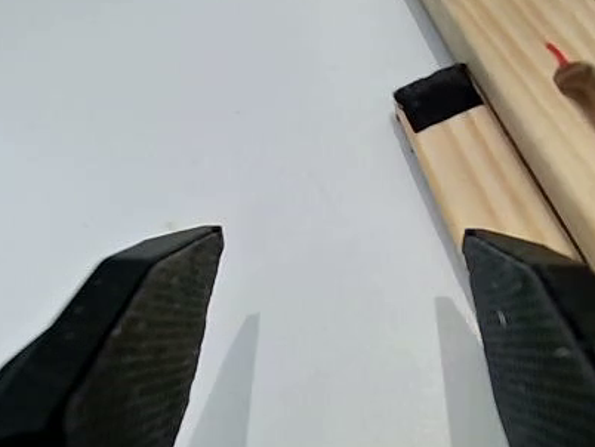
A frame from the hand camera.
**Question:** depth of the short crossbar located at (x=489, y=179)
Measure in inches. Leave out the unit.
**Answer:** 5

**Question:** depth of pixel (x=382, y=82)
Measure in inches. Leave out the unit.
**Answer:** 6

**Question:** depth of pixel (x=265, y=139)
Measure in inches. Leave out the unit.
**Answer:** 7

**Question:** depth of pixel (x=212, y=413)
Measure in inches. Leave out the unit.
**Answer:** 5

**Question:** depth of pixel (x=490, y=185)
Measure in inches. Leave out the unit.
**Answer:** 5

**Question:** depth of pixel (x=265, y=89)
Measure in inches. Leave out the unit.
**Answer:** 7

